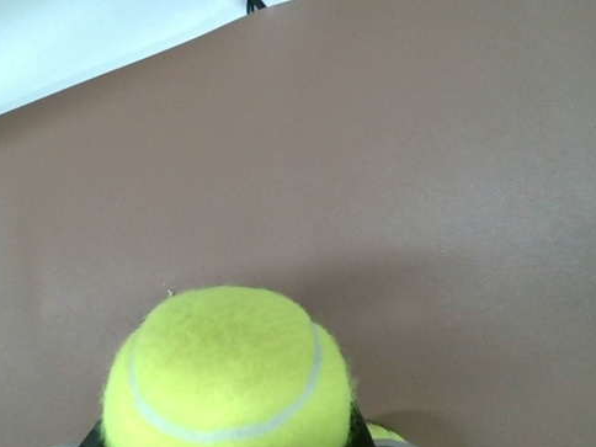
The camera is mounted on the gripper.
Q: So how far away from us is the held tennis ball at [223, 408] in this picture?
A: 4.1 inches
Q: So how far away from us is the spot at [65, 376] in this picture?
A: 15.5 inches
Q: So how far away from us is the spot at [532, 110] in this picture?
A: 12.7 inches
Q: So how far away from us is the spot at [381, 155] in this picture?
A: 13.6 inches
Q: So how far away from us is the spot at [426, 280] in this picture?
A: 13.0 inches
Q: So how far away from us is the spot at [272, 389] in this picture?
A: 4.3 inches
